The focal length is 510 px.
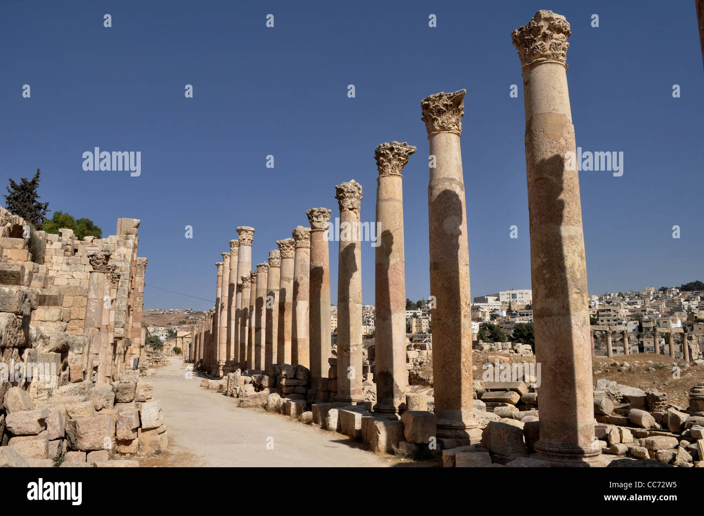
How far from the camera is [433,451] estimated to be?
35.0ft

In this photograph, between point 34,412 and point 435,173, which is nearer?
point 34,412

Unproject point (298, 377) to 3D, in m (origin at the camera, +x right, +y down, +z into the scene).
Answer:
(-2.18, 4.84, 20.45)

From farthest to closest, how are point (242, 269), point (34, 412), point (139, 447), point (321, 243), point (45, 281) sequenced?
point (242, 269), point (321, 243), point (45, 281), point (139, 447), point (34, 412)

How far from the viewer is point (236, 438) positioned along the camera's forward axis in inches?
512

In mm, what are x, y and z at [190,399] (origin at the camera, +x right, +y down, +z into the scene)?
(-7211, 6327, 22656)

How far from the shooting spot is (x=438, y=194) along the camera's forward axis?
11867 mm

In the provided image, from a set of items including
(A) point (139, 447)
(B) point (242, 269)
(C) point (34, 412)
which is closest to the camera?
(C) point (34, 412)

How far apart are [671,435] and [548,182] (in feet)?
29.0

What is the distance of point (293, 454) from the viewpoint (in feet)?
36.0

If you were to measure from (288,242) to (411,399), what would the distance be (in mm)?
13864

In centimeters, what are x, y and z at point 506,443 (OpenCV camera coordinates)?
(268, 323, 882)

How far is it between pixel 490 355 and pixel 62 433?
33.8 meters

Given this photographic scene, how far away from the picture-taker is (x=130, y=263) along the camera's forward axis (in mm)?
26344

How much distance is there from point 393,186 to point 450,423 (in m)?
6.92

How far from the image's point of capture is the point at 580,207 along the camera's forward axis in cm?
837

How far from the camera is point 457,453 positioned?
28.3 ft

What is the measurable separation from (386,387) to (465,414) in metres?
3.22

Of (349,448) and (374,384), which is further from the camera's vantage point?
(374,384)

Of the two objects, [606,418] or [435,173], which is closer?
[435,173]

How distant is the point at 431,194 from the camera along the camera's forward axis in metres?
12.1

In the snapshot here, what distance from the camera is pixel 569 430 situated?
7645 mm

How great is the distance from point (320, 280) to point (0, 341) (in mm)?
12967
